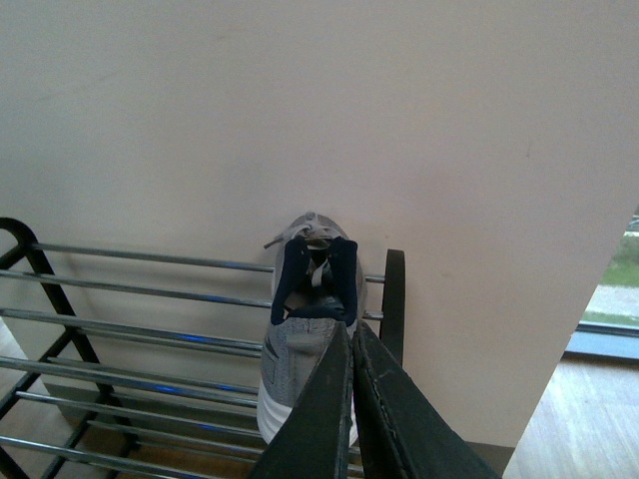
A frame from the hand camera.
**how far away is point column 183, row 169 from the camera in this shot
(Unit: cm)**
about 47.2 centimetres

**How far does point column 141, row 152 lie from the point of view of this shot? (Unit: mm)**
about 468 millimetres

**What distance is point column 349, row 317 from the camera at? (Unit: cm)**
about 28.8 centimetres

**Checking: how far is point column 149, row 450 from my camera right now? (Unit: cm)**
about 79.0 centimetres

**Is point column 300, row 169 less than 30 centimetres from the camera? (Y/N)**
N

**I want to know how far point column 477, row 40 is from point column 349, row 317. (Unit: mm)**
about 278 millimetres

